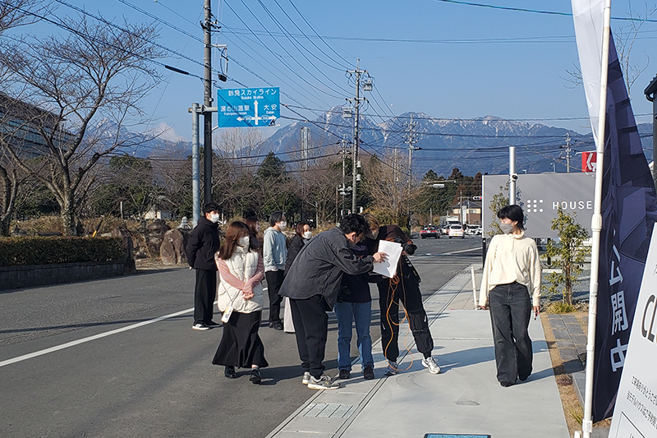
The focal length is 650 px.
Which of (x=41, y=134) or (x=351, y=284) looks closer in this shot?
(x=351, y=284)

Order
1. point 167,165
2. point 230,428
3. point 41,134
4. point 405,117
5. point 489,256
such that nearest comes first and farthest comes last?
point 230,428, point 489,256, point 41,134, point 167,165, point 405,117

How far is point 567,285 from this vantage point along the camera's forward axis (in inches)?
437

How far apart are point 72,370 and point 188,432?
2665 millimetres

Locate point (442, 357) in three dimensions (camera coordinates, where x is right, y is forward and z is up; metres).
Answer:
(1.38, 7.82, -1.68)

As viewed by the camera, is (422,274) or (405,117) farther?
(405,117)

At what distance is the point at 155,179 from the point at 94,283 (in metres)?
24.4

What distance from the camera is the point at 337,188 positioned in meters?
53.7

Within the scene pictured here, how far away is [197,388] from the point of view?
21.7 feet

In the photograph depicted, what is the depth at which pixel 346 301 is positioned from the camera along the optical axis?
6.76m

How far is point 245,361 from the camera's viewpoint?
6746 mm

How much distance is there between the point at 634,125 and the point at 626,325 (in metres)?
1.34

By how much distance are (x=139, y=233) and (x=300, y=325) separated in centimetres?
2101

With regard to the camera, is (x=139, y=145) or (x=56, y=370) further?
(x=139, y=145)

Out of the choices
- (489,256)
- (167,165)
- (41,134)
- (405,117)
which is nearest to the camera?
(489,256)

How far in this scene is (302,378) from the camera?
6.98 meters

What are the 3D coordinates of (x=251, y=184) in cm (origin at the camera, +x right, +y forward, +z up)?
(-559, 4703, 251)

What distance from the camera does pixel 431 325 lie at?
1016 cm

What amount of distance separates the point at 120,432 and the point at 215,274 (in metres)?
4.91

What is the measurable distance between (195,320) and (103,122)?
13.9 m

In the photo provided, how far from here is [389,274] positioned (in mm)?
6512

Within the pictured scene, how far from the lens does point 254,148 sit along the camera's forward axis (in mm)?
51688

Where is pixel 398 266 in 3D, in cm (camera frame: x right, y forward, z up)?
(76, 702, -52)
